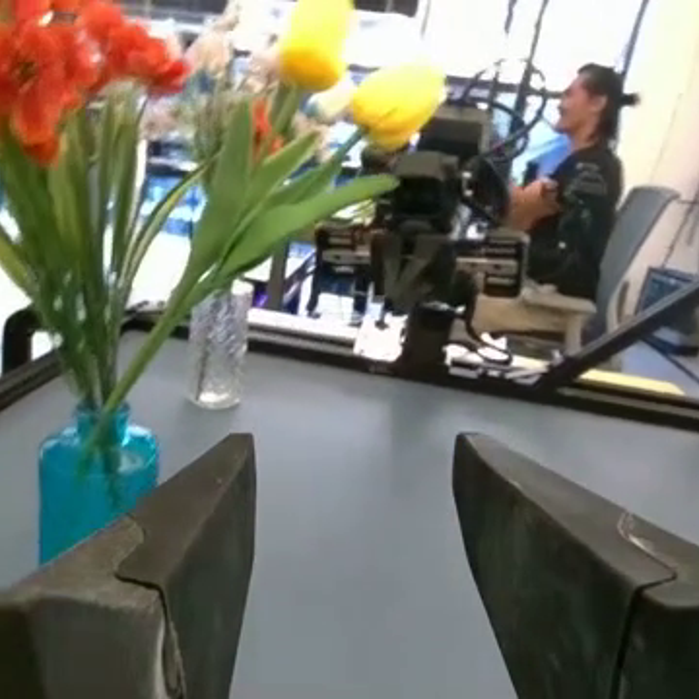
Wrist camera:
Query: Q: lateral offset of the blue vase at (86, 501) from the end effector's fingertips. Roughly is fine. Reply in plain English.
Result: Roughly 12 cm left.
Query: The yellow tulip at (311, 45) closer than 40 cm to the fingertips?
Result: Yes.
Query: How should the TCP move vertically in its camera image, up or down, to point straight at the blue vase at (86, 501)? Reply in plain English.
Result: In the picture, down.
